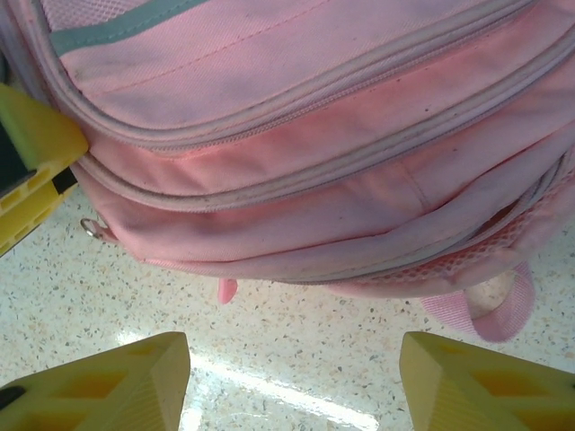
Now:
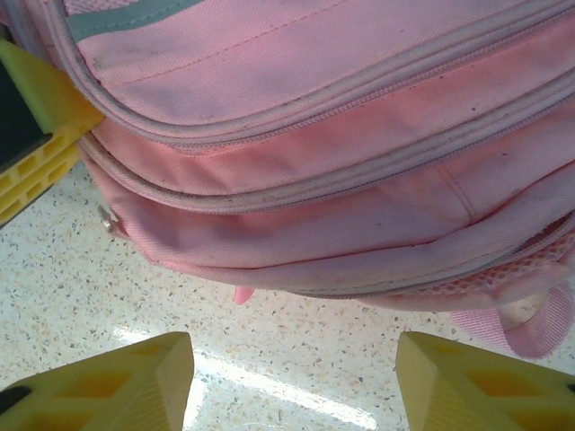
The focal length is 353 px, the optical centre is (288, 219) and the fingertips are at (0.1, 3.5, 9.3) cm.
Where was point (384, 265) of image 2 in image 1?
[346, 254]
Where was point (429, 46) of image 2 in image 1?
[379, 52]
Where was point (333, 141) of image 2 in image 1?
[299, 142]
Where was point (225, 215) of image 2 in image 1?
[203, 213]
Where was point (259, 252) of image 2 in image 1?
[233, 246]
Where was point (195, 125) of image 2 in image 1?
[169, 129]
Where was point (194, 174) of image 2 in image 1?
[173, 176]
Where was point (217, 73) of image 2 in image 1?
[190, 81]
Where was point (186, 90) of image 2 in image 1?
[161, 97]
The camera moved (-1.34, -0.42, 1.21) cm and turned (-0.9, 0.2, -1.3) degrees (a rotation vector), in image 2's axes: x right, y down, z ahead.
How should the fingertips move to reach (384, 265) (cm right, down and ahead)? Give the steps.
Match in image 1: (346, 254)
Lens distortion: small
With the camera's turn undone = (346, 254) rotated by (0.9, -0.2, 1.3) degrees = (344, 250)
Shift in x = 344 - 384 = -40 px
Pixels from centre = 344 - 288 = 56 px
Depth = (focal length · move right - pixels from centre · move ahead) / shift = (353 · (-1.34) - 56 · 1.21) / (-40) = (-473.02 - 67.76) / (-40) = -540.78 / (-40) = 13.5 cm
Right of the camera = (x - centre x) · depth / focal length = (384 - 288) · 13.5 / 353 = 3.7 cm
Down from the camera = (y - centre y) · depth / focal length = (265 - 219) · 13.5 / 353 = 1.8 cm
From the fingertips = (right, down, depth) - fingertips = (3.7, 1.8, 13.5) - (0.1, 3.5, 9.3) = (3.6, -1.7, 4.2) cm
If I closed now, would that point be between the fingertips? no
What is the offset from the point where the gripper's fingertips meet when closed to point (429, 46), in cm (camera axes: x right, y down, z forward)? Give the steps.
Match in image 1: (379, 52)
Lens distortion: small
With the camera's turn undone = (379, 52) rotated by (0.9, -0.2, 1.3) degrees = (382, 47)
Shift in x = 382 - 429 = -47 px
Pixels from centre = 382 - 288 = 94 px
Depth = (focal length · move right - pixels from centre · move ahead) / shift = (353 · (-1.34) - 94 · 1.21) / (-47) = (-473.02 - 113.74) / (-47) = -586.76 / (-47) = 12.5 cm
Right of the camera = (x - centre x) · depth / focal length = (429 - 288) · 12.5 / 353 = 5.0 cm
Down from the camera = (y - centre y) · depth / focal length = (46 - 219) · 12.5 / 353 = -6.1 cm
From the fingertips = (right, down, depth) - fingertips = (5.0, -6.1, 12.5) - (0.1, 3.5, 9.3) = (4.9, -9.6, 3.2) cm
If I closed now, would that point be between the fingertips? no
